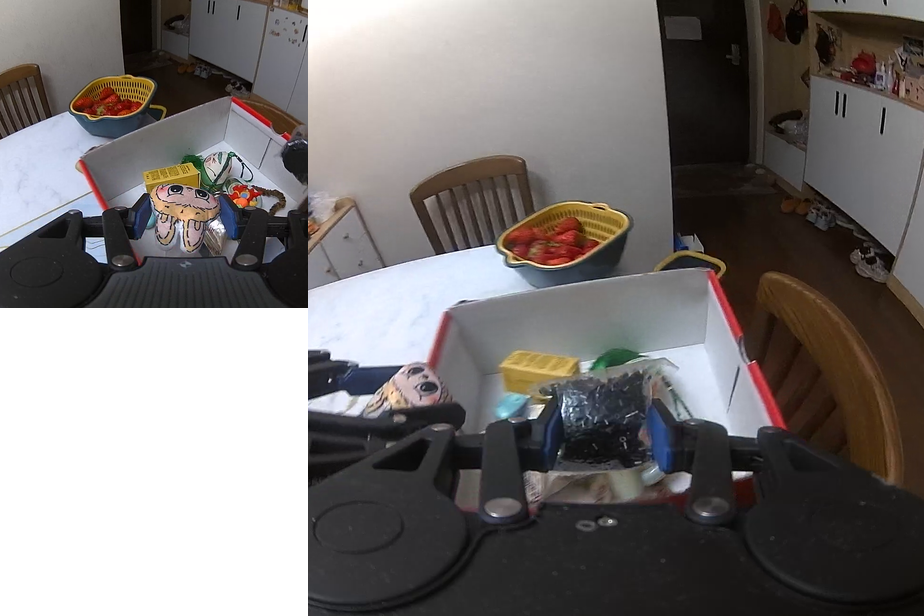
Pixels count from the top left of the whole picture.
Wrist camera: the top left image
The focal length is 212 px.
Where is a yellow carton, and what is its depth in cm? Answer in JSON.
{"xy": [170, 178], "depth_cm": 26.5}
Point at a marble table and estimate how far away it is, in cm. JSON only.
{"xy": [18, 163], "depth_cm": 36.0}
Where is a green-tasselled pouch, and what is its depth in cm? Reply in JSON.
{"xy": [217, 167], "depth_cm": 31.3}
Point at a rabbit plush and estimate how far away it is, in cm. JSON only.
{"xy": [184, 211], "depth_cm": 12.5}
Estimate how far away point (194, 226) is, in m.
0.121
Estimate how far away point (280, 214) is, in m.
0.309
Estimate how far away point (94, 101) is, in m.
0.431
